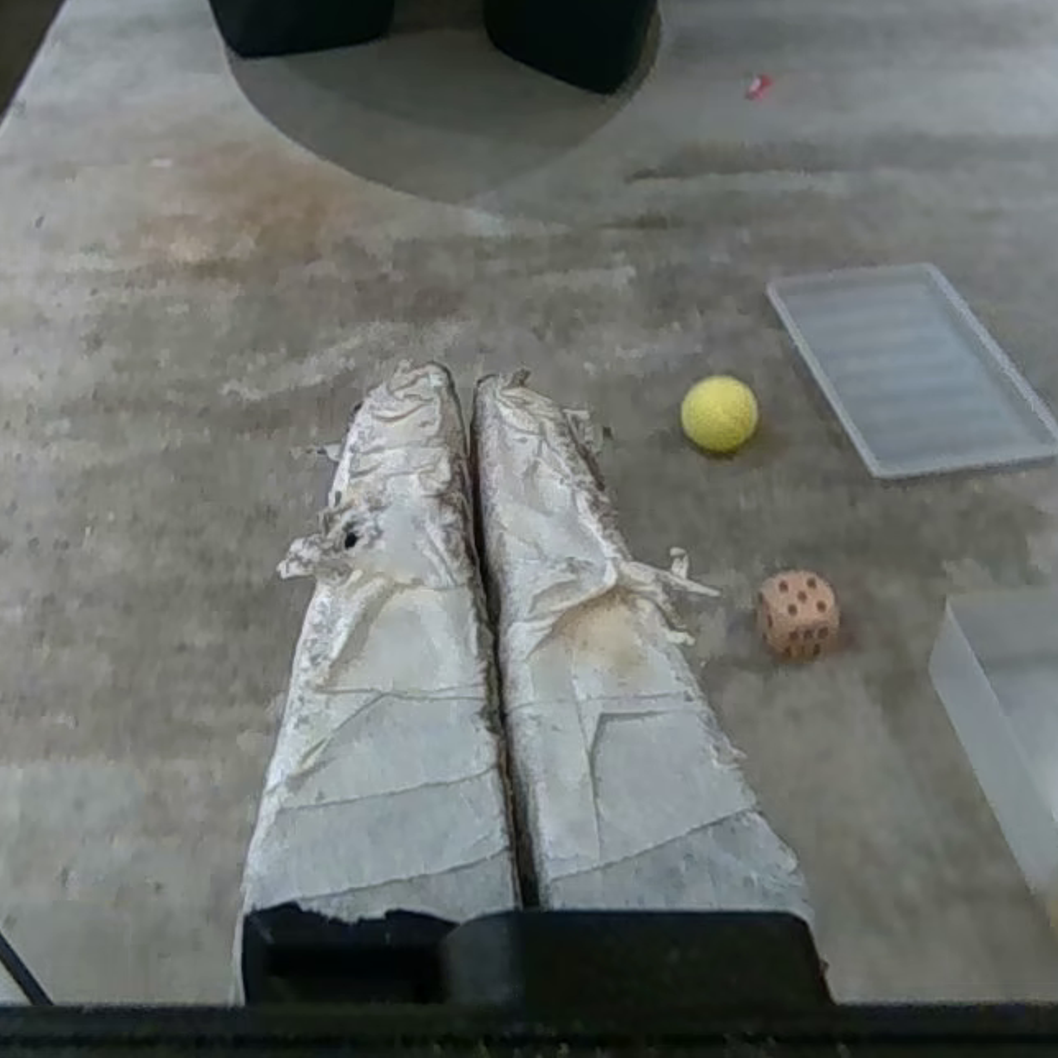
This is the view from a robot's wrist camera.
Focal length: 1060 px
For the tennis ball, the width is 6.9 cm.
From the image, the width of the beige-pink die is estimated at 6.1 cm.
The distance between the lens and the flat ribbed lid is 101.9 cm.
